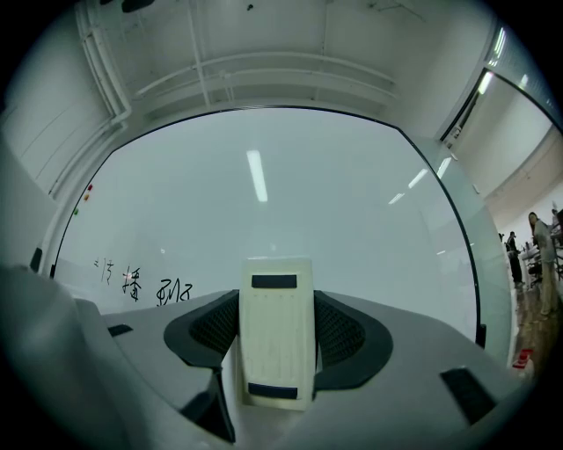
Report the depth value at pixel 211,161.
About 19.3 cm.
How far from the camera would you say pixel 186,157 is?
About 20.4 cm.
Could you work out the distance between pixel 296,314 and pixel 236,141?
About 27.3 cm.
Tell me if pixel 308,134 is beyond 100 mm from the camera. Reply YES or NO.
YES.
